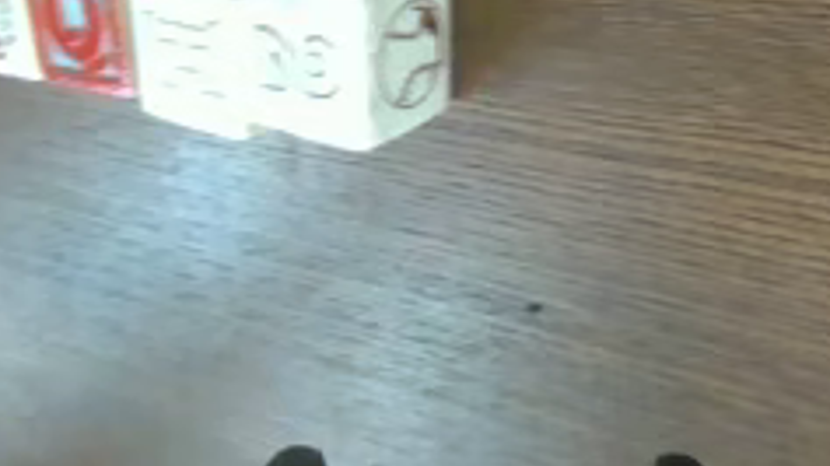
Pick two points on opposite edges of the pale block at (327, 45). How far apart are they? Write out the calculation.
Actual size ≈ 3.7 cm
Edge pixels: (252, 49), (448, 41)
Apparent size = √((448 - 252)² + (49 - 41)²) = 196 px
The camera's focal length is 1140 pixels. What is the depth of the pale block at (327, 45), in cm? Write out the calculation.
Distance = focal length · actual size / apparent size = 1140 · 3.7 / 196 = 21.5 cm
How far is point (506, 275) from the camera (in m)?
0.237
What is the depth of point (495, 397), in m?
0.250
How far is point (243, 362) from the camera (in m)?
0.295
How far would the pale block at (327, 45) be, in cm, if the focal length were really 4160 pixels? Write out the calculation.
Distance = focal length · actual size / apparent size = 4160 · 3.7 / 196 = 78.5 cm
